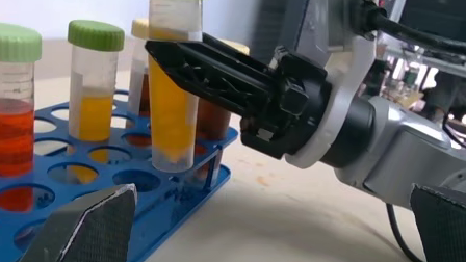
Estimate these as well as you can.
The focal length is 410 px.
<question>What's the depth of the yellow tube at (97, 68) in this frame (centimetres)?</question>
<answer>25.7 centimetres</answer>
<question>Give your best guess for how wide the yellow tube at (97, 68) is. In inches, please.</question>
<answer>1.1 inches</answer>
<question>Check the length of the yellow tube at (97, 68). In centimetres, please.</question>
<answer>7.8 centimetres</answer>
